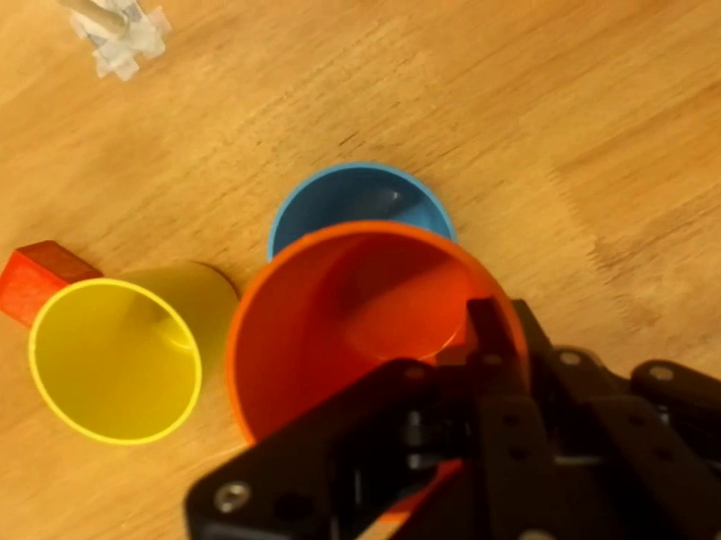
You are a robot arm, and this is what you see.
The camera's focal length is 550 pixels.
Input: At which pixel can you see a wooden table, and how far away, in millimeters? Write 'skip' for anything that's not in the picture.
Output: <665, 172>, 275 millimetres
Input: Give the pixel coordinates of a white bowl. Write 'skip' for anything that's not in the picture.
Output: skip
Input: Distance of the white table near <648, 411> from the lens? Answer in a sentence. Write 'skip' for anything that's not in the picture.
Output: skip
